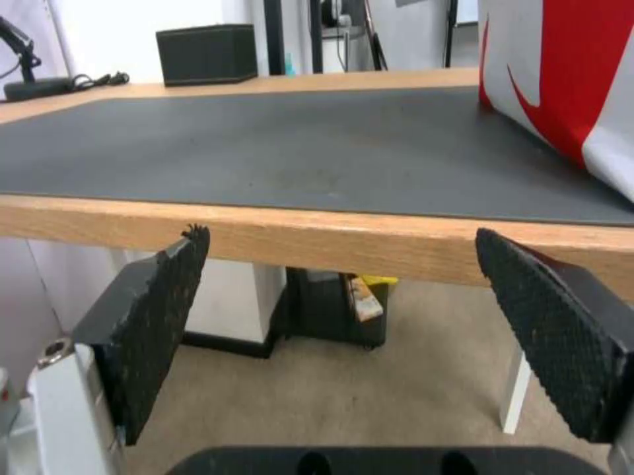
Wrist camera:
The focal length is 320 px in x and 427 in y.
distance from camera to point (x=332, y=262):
243 millimeters
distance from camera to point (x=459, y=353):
1156 millimeters
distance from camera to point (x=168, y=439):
989 millimeters
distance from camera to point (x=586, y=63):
198 millimeters
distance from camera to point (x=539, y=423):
932 millimeters
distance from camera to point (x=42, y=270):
1190 millimeters
